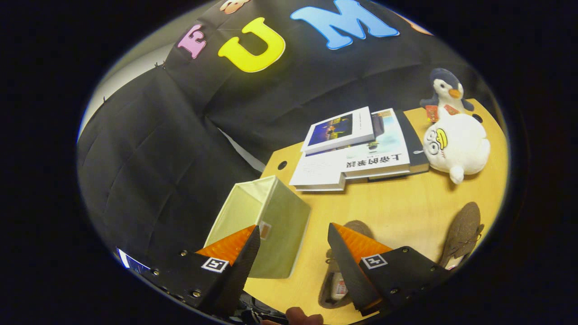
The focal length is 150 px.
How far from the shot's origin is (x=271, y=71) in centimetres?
52.0

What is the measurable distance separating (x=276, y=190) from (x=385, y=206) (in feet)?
0.837

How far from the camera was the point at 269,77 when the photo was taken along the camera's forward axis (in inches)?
21.60

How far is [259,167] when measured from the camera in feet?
3.903

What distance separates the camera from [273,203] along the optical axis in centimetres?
30.4

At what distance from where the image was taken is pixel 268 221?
0.280 metres

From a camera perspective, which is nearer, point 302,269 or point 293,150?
point 302,269

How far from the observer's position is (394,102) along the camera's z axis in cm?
43.6

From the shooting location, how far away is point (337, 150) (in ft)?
1.355

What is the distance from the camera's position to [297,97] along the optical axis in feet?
1.962

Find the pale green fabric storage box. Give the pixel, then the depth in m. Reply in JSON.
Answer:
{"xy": [266, 221], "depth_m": 0.277}

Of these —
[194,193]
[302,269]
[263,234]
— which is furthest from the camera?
[194,193]

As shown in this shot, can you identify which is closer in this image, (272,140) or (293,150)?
(293,150)

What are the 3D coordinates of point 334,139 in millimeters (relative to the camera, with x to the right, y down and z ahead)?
(116, -96, 410)

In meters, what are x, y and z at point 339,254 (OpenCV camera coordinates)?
(0.037, 0.081, 0.097)

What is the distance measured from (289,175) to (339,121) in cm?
31.9

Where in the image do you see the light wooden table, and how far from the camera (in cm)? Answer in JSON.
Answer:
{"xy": [406, 203], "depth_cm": 25.0}

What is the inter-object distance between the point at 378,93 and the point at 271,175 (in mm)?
645

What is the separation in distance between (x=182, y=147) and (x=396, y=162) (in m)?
1.114
